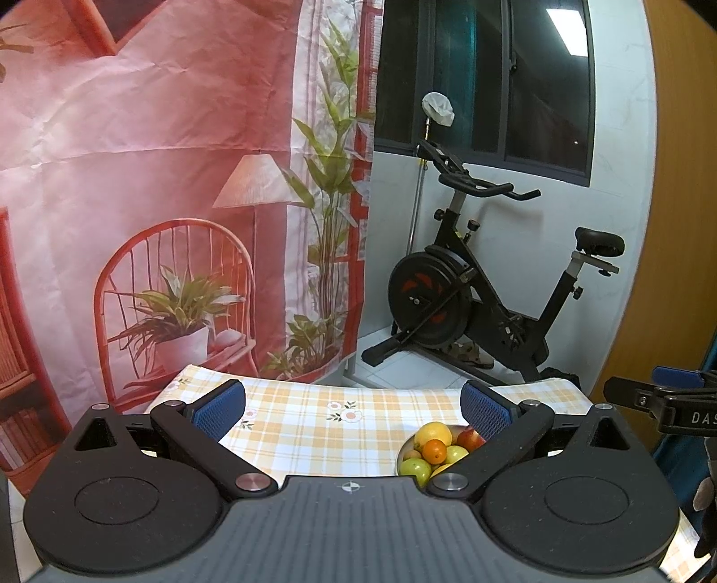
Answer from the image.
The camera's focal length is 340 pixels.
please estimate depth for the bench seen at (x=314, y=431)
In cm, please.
I'd say 53 centimeters.
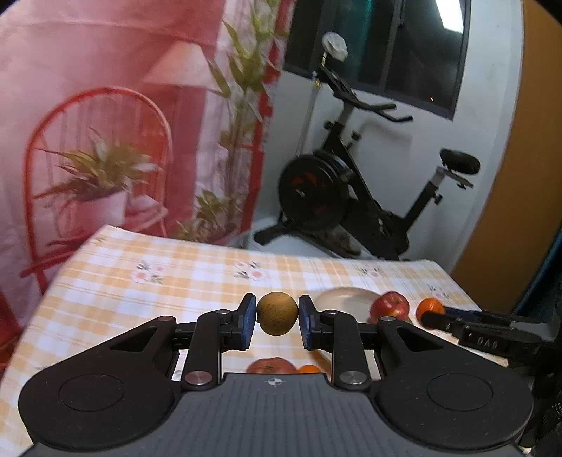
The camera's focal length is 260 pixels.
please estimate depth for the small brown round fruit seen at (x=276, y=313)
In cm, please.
I'd say 15 centimeters.
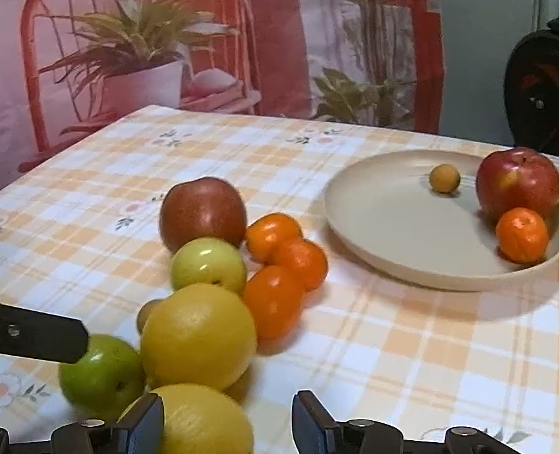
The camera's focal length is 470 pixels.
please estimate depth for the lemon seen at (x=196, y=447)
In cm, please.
I'd say 15 centimeters.
